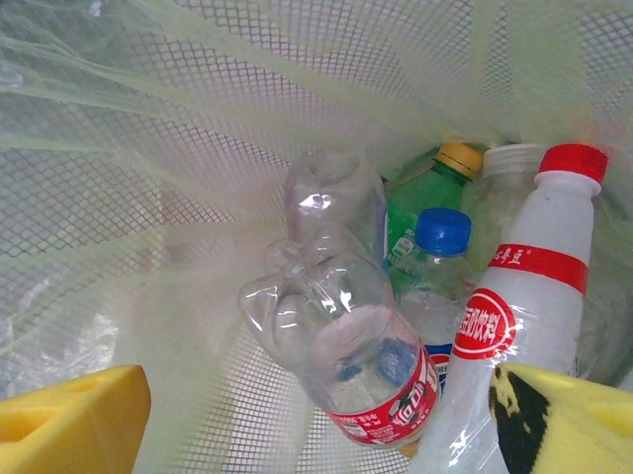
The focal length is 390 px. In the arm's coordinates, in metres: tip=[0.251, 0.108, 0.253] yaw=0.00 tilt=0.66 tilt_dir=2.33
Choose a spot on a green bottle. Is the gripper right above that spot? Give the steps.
Green bottle: at (438, 188)
Going straight down, the gripper lands at: (409, 318)
Offset right in the picture ≈ -0.008 m (measured in the arm's xy plane; from this camera angle, the point appears right of the landing spot)
Offset up in the picture ≈ 0.070 m
Picture right, in the arm's axes = (cos(yaw), sin(yaw)) = (cos(0.00), sin(0.00)) = (1.000, 0.000)
Picture up, in the arm's axes = (-sin(yaw), cos(yaw)) = (0.000, 1.000)
Move = offset right × picture right + offset up × picture up = -0.008 × (1.000, 0.000) + 0.070 × (0.000, 1.000) = (-0.008, 0.070) m
Target = tip + move = (0.251, 0.108) + (-0.008, 0.070) = (0.243, 0.178) m
Length of the move = √((-0.008)² + 0.070²) = 0.070 m
Lined up (within 0.02 m)? 0.070 ≥ 0.02, so no
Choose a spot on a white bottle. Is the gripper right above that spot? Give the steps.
White bottle: at (528, 295)
Going straight down, the gripper lands at: (409, 318)
Offset right in the picture ≈ 0.046 m
Offset up in the picture ≈ 0.008 m
Picture right, in the arm's axes = (cos(yaw), sin(yaw)) = (cos(0.00), sin(0.00)) = (1.000, 0.000)
Picture up, in the arm's axes = (-sin(yaw), cos(yaw)) = (0.000, 1.000)
Move = offset right × picture right + offset up × picture up = 0.046 × (1.000, 0.000) + 0.008 × (0.000, 1.000) = (0.046, 0.008) m
Target = tip + move = (0.251, 0.108) + (0.046, 0.008) = (0.297, 0.116) m
Length of the move = √(0.046² + 0.008²) = 0.047 m
Lined up (within 0.02 m)? 0.047 ≥ 0.02, so no
